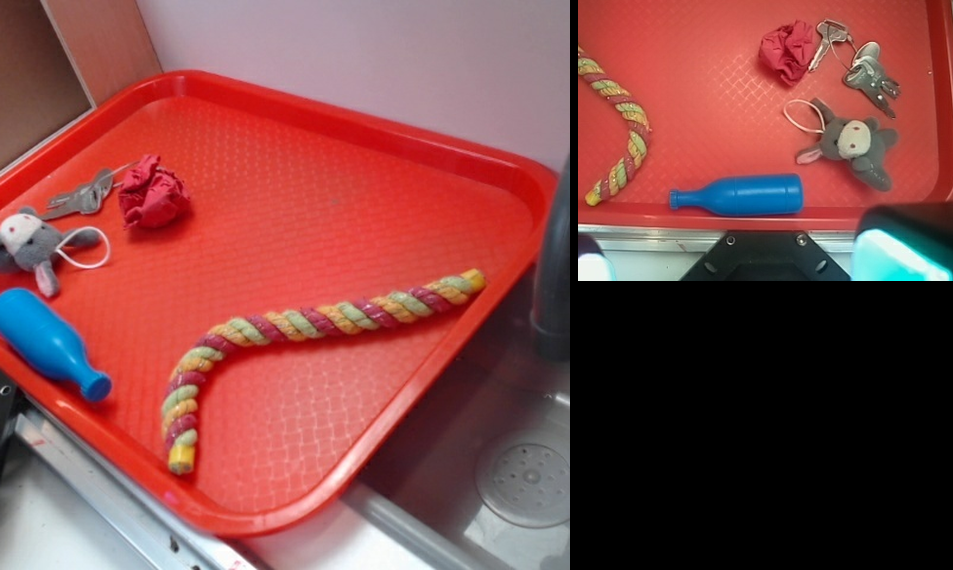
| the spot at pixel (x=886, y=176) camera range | 28.2 cm |
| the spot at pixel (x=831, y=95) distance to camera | 29.2 cm |
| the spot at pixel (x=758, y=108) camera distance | 28.5 cm |
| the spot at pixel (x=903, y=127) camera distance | 29.7 cm |
